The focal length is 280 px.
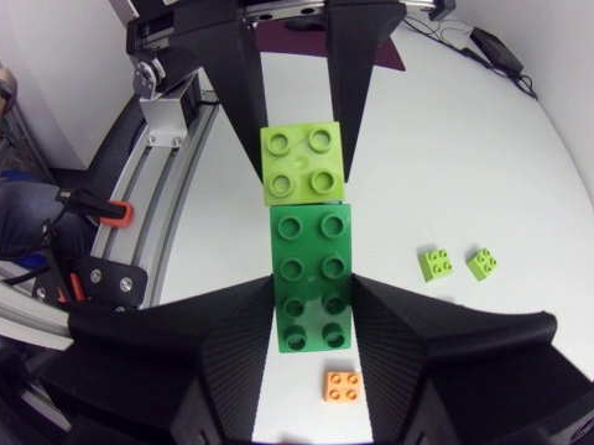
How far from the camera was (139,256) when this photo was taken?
0.254 meters

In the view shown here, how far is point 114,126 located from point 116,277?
149.5 centimetres

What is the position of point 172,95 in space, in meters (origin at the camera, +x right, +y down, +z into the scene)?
(-0.148, -0.145, 0.282)

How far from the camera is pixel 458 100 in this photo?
49.3 centimetres

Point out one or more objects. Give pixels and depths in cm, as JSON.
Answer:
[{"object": "light green brick", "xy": [301, 161], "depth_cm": 10.5}, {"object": "long dark green brick", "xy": [312, 275], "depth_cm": 10.9}]

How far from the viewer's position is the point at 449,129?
1.439 feet

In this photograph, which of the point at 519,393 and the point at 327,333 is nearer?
the point at 519,393

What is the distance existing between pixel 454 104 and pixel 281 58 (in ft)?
1.216

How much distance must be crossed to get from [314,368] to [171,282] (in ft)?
0.571

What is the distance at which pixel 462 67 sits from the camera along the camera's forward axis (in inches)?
23.06

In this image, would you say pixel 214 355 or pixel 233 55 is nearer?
pixel 214 355

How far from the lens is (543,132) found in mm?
504

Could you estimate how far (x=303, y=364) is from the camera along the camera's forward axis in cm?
25.4

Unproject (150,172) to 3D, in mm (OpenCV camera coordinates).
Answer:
(-174, -57, 297)

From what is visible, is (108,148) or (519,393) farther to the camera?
(108,148)

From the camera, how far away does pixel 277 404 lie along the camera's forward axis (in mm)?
232

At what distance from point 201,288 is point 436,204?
0.317 meters

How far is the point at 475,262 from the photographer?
0.983 ft
